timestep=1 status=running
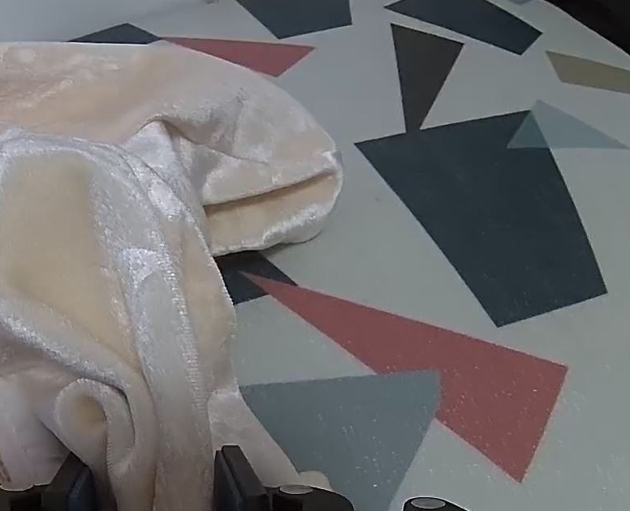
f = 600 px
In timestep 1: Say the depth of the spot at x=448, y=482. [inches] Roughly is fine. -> 7
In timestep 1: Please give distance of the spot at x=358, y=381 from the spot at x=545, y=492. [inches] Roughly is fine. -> 3
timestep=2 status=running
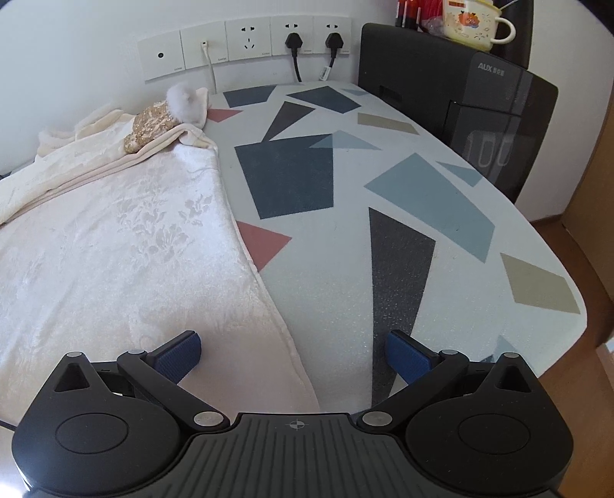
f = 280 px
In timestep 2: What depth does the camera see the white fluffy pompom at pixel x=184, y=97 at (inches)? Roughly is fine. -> 10
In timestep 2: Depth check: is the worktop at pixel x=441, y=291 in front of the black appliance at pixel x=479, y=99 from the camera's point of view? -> Yes
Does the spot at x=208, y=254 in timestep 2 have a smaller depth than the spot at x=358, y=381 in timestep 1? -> Yes
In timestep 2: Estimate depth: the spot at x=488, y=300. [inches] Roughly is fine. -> 6
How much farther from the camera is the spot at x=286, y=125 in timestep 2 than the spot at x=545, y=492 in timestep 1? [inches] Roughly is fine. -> 6
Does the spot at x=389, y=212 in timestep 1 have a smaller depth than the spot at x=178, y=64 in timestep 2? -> Yes
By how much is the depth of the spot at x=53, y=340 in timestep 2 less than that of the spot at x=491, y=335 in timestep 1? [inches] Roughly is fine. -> 4
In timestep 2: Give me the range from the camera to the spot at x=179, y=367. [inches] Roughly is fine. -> 4
